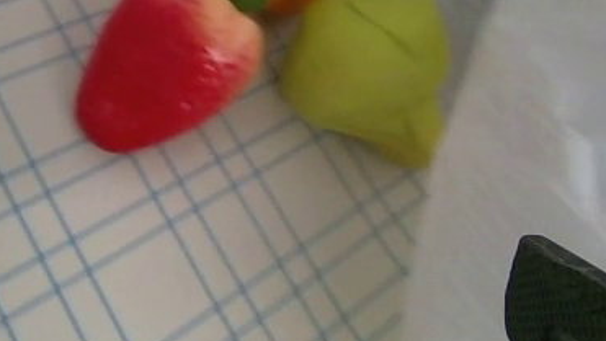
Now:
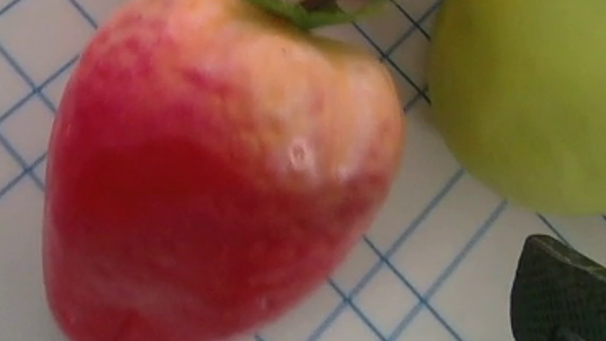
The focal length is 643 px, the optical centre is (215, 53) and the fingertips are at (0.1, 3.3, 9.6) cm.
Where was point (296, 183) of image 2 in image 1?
[213, 43]
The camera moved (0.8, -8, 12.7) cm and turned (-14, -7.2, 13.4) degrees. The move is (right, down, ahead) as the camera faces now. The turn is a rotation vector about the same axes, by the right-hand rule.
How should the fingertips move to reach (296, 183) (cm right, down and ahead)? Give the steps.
In image 1: (213, 43)
Lens distortion: small
With the camera's turn undone = (213, 43) rotated by (14, 7.2, -13.4) degrees = (274, -126)
Shift in y = -126 - 183 = -309 px
Pixels from centre = -126 - 53 = -179 px
Depth = (focal length * move down - pixels from centre * move ahead) / shift = (643 * (-8) - (-179) * 12.7) / (-309) = (-5144 - (-2273.3)) / (-309) = -2870.7 / (-309) = 9.3 cm
Right of the camera = (x - centre x) * depth / focal length = (296 - 215) * 9.3 / 643 = 1.2 cm
Down from the camera = (y - centre y) * depth / focal length = (183 - 53) * 9.3 / 643 = 1.9 cm
Offset = (right, down, depth) - fingertips = (1.2, 1.9, 9.3) - (0.1, 3.3, 9.6) = (1.1, -1.4, -0.3) cm
Between the fingers? maybe
